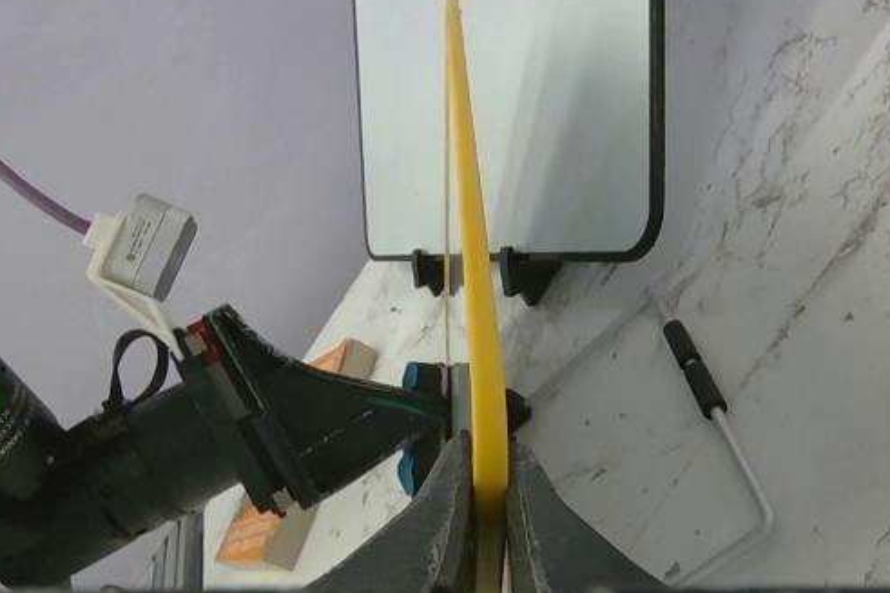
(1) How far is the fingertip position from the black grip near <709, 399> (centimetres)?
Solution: My estimate: 16.4 cm.
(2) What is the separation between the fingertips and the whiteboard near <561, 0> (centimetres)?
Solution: It's 30.9 cm.
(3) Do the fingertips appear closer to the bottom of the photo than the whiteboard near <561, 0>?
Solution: Yes.
